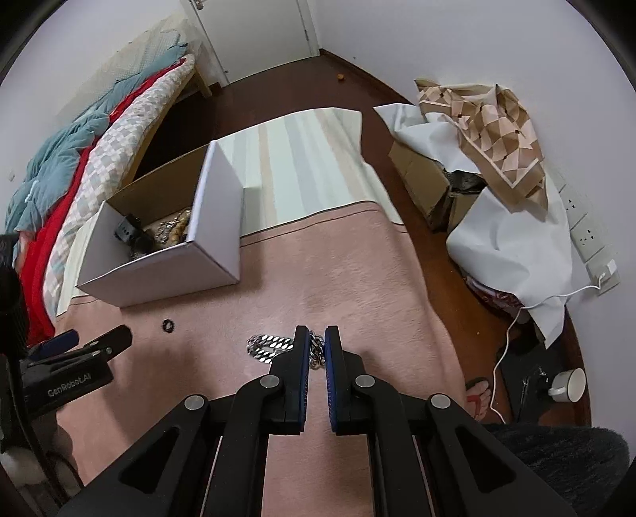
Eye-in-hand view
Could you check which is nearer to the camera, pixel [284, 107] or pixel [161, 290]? pixel [161, 290]
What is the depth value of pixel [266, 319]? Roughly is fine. 7 in
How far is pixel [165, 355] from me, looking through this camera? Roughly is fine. 7 in
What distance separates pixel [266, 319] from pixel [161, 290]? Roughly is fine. 4 in
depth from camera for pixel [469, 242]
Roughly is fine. 20 in
